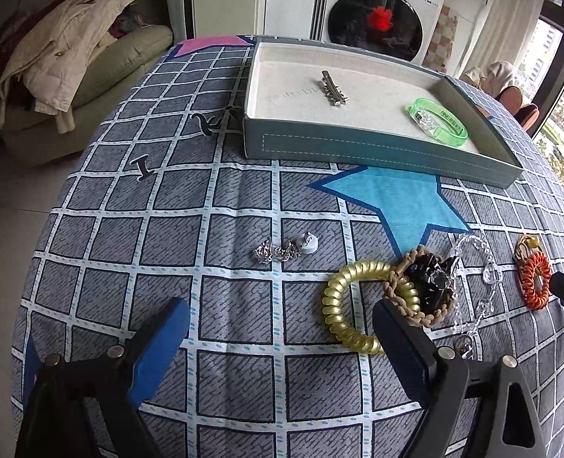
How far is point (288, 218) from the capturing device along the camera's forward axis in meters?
0.15

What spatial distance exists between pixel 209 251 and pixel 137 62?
83.8 cm

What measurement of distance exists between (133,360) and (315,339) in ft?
0.27

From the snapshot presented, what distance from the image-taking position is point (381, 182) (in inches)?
6.91

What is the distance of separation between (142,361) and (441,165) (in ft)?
0.76

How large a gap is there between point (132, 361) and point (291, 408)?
0.245ft

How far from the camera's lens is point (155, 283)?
12.4cm

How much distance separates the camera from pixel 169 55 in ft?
1.00

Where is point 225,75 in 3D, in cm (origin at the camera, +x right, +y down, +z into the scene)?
(-6.8, -18.7, 25.6)

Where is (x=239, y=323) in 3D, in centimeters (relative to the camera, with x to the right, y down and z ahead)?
(-2.1, 4.7, 11.6)

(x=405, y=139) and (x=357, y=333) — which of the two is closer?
(x=357, y=333)

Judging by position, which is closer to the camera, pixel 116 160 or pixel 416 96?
pixel 116 160

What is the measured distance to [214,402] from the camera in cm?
9.4

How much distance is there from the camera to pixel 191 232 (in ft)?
0.46

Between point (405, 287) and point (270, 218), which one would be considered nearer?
point (405, 287)

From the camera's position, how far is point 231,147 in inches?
7.07

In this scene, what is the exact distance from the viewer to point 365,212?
159 mm

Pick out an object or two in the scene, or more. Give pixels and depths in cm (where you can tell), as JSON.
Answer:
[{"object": "gold spiral hair tie", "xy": [354, 306]}, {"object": "metal hair clip", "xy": [333, 89], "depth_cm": 22.8}, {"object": "washing machine", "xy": [378, 16]}, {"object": "teal tray", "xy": [378, 154], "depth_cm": 16.8}, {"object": "green bangle", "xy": [439, 122]}]
